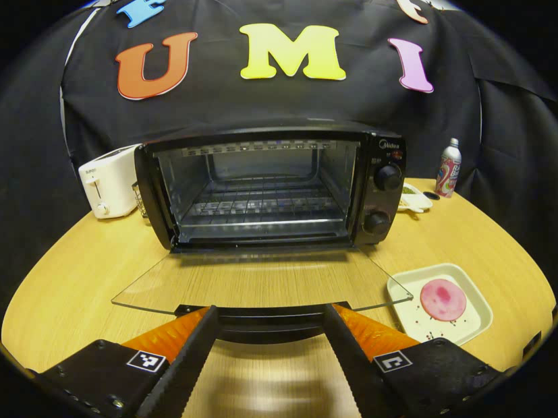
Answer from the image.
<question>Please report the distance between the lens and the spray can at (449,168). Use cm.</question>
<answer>41.3</answer>
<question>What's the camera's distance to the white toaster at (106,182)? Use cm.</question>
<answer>33.6</answer>
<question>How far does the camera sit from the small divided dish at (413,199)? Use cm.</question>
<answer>40.9</answer>
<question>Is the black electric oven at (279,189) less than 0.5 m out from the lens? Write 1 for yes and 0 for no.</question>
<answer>1</answer>
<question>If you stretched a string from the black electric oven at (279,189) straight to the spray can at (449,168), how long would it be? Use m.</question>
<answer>0.440</answer>
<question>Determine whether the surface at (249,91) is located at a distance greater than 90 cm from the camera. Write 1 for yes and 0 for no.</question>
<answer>0</answer>
